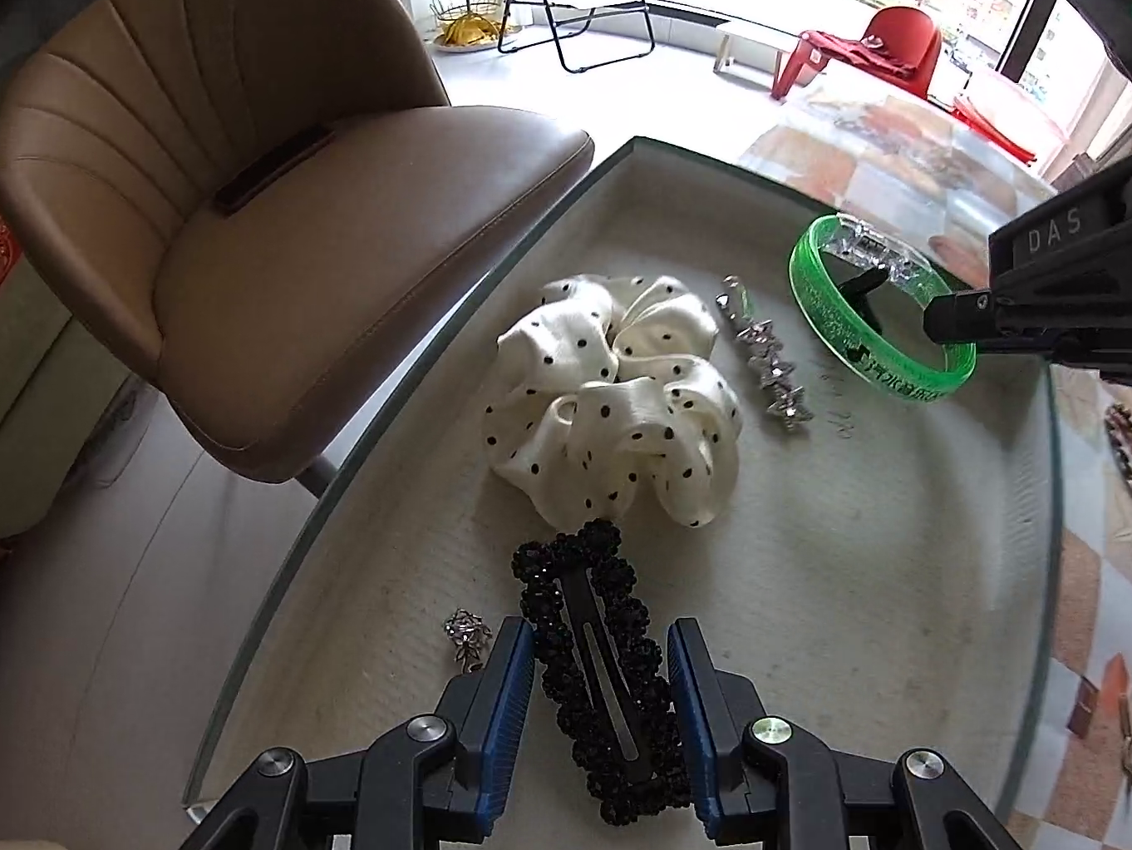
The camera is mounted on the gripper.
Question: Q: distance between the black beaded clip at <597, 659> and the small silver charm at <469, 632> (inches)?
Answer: 1.5 in

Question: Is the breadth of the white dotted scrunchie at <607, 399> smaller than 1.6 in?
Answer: no

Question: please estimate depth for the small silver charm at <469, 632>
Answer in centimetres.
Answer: 13.9 cm

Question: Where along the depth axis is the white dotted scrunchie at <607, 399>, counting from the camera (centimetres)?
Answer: 12.2 cm

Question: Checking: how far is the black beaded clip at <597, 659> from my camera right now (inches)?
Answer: 5.0 in

